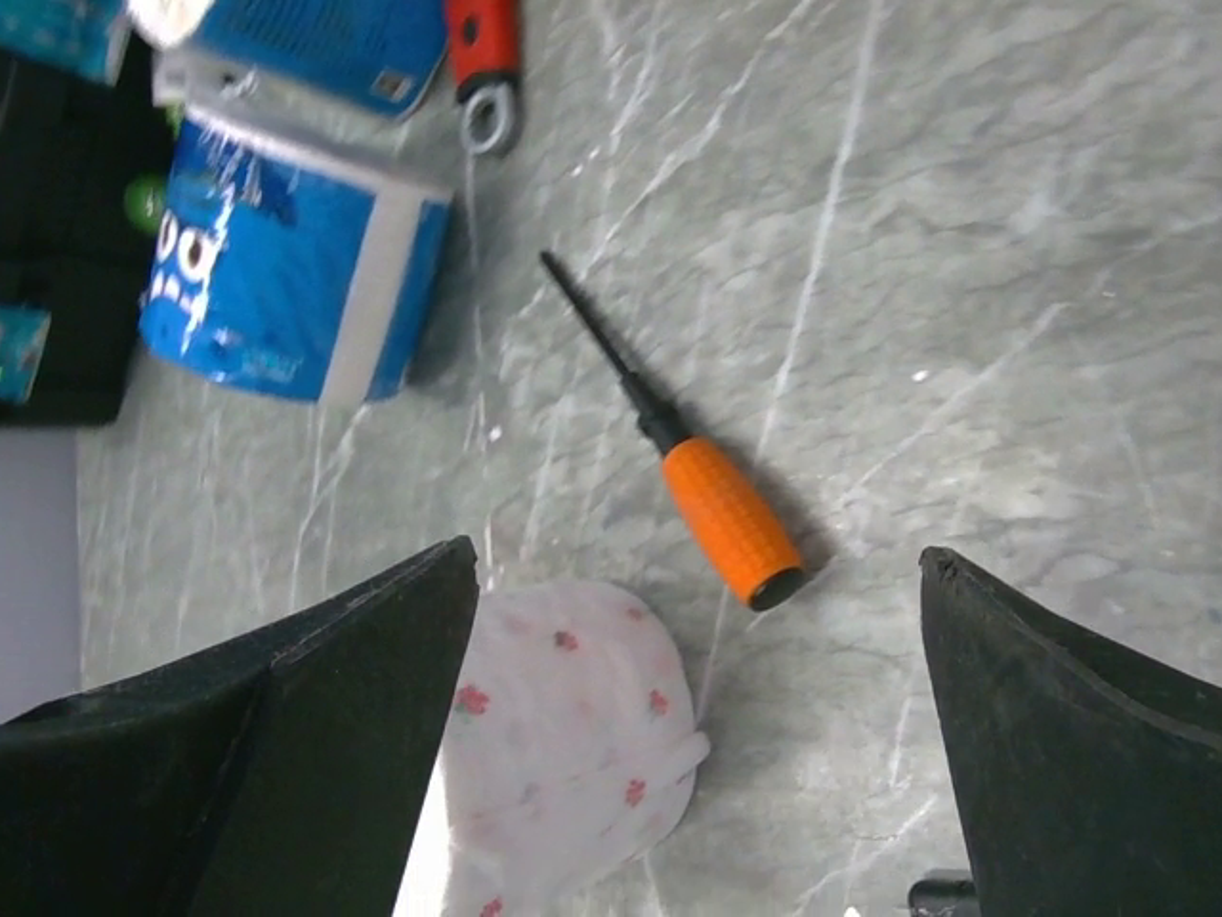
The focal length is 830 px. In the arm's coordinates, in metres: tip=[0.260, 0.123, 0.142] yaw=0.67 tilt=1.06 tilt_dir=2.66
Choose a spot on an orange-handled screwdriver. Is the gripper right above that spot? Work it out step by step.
Orange-handled screwdriver: pixel (701, 480)
Spot straight below the gripper: (958, 532)
Gap right in the picture ~ -0.080 m
Gap up in the picture ~ 0.016 m
Picture right, in the arm's axes = (cos(yaw), sin(yaw)) = (cos(0.67), sin(0.67)) = (0.784, 0.621)
Picture up, in the arm's axes = (-sin(yaw), cos(yaw)) = (-0.621, 0.784)
Move = gap right * picture right + gap up * picture up = -0.080 * (0.784, 0.621) + 0.016 * (-0.621, 0.784) = (-0.073, -0.037) m
Goal = tip + move = (0.260, 0.123) + (-0.073, -0.037) = (0.187, 0.086) m
Length of the move = sqrt((-0.073)**2 + (-0.037)**2) = 0.082 m
Lined up (within 0.02 m)? 0.082 >= 0.02, so no
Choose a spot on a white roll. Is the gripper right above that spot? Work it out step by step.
White roll: pixel (558, 736)
Spot straight below the gripper: (958, 532)
Gap right in the picture ~ -0.101 m
Gap up in the picture ~ -0.063 m
Picture right, in the arm's axes = (cos(yaw), sin(yaw)) = (cos(0.67), sin(0.67)) = (0.784, 0.621)
Picture up, in the arm's axes = (-sin(yaw), cos(yaw)) = (-0.621, 0.784)
Move = gap right * picture right + gap up * picture up = -0.101 * (0.784, 0.621) + (-0.063) * (-0.621, 0.784) = (-0.040, -0.112) m
Goal = tip + move = (0.260, 0.123) + (-0.040, -0.112) = (0.220, 0.011) m
Length of the move = sqrt((-0.040)**2 + (-0.112)**2) = 0.119 m
Lined up (within 0.02 m)? 0.119 >= 0.02, so no
